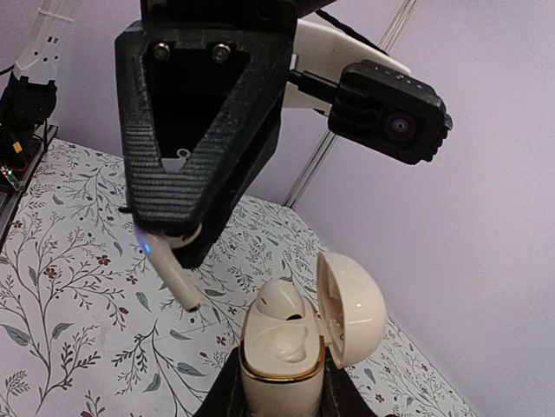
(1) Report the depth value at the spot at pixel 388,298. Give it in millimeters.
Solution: 649
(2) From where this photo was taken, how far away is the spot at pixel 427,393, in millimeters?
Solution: 405
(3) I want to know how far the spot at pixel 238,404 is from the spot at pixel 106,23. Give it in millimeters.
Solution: 700
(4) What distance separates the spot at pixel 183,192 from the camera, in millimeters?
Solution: 68
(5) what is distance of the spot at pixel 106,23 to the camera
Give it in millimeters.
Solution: 474
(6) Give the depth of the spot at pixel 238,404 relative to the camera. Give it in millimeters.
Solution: 68
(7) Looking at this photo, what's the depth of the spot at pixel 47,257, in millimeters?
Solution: 268
